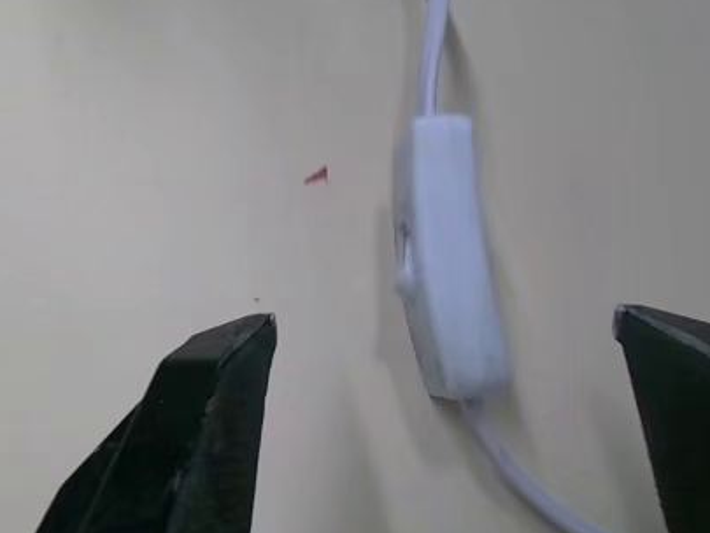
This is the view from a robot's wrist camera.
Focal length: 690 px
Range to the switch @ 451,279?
I'd estimate 15cm.
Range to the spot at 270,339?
I'd estimate 10cm.
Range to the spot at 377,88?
I'd estimate 20cm.
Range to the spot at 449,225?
I'd estimate 15cm.
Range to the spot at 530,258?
I'd estimate 18cm.
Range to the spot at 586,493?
I'd estimate 16cm.
